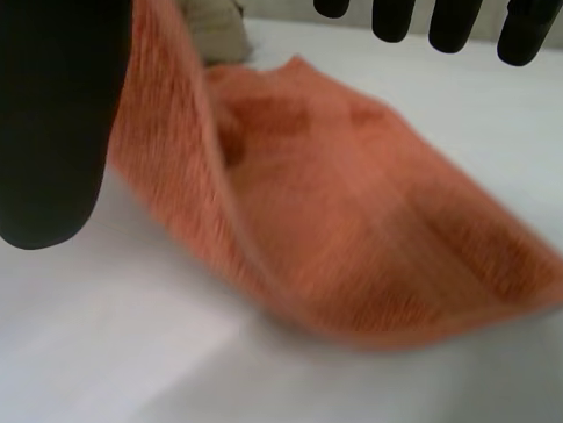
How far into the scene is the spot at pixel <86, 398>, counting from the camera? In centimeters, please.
Around 16.0 cm.
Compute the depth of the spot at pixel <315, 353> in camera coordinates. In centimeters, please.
Around 16.8 cm.
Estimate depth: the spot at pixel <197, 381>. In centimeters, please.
Around 16.2 cm.
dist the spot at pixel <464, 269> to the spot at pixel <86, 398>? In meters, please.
Around 0.157 m.
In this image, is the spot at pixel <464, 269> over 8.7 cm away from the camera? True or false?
True.
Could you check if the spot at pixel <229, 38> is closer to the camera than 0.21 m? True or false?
False.
